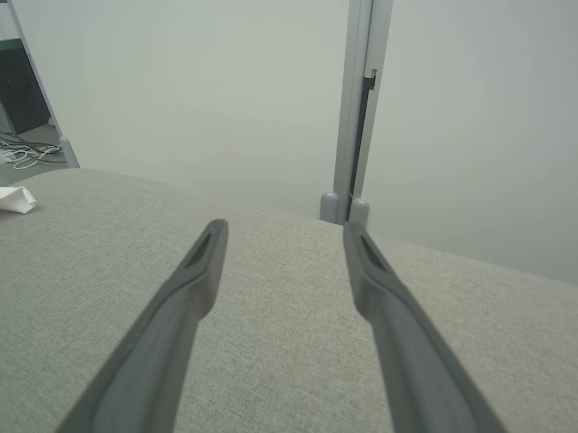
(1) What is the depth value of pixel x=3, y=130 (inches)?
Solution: 65 inches
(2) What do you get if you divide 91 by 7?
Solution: Dividing 91 by 7 gives 13.
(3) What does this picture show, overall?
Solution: Two grey gripper fingers reach out over a mostly bare, speckled grey surface, with pale panels standing behind it and some cables on the floor at the left.
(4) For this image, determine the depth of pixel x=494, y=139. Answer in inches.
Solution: 18 inches
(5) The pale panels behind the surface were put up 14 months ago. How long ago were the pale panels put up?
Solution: The pale panels were put up 14 months ago.
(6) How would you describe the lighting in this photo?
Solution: Soft, even and slightly dim
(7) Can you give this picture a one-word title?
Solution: Emptiness
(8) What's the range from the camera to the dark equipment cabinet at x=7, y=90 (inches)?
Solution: 62 inches
